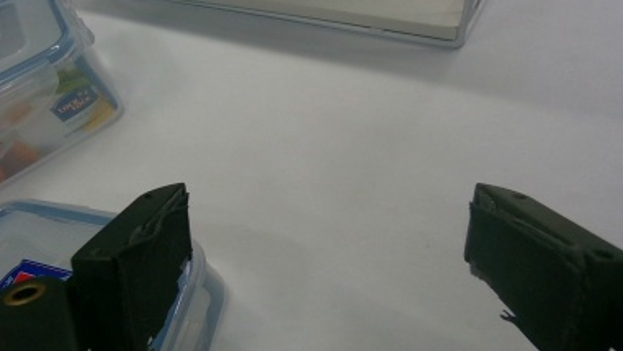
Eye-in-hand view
the spot at pixel (170, 239) vs the spot at pixel (215, 61) farther: spot at pixel (215, 61)
range to the spot at pixel (388, 289) (centimeters): 16.4
line length the spot at pixel (170, 239) to the spot at pixel (376, 244) (centimeters): 11.8
depth to the spot at pixel (66, 100) (centimeters): 23.3
range to the spot at pixel (520, 157) (centimeters): 19.2
the spot at pixel (376, 244) z distance from camera (centimeters): 17.7
Distance (the spot at pixel (406, 337), the spot at pixel (388, 289)) (centimeters): 2.1
the spot at pixel (406, 337) depth (centimeters): 15.2
